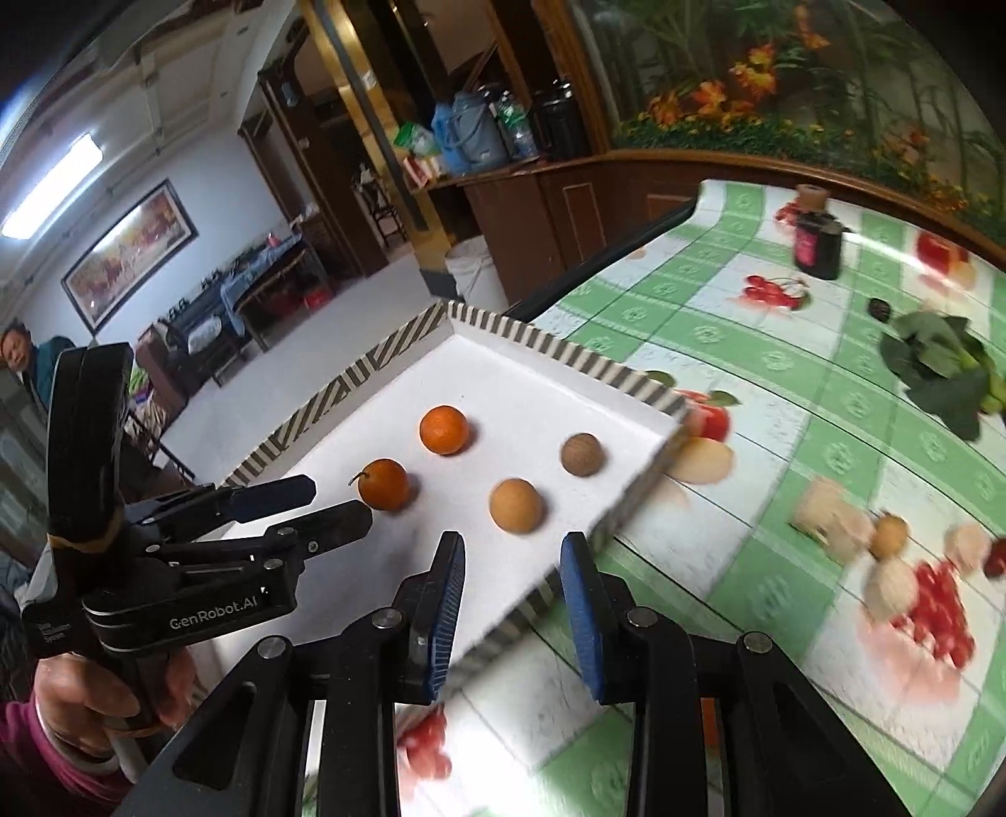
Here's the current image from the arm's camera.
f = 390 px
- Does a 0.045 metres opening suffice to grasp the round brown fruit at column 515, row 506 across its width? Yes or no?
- Yes
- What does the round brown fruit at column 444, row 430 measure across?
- Approx. 0.031 metres
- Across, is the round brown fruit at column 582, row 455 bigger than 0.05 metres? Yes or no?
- No
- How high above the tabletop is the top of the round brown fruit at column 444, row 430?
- Approx. 0.028 metres
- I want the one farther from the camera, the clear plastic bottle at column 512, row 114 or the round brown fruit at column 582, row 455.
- The clear plastic bottle
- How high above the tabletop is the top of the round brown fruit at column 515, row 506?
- Approx. 0.024 metres
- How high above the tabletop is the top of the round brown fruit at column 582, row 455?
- Approx. 0.021 metres
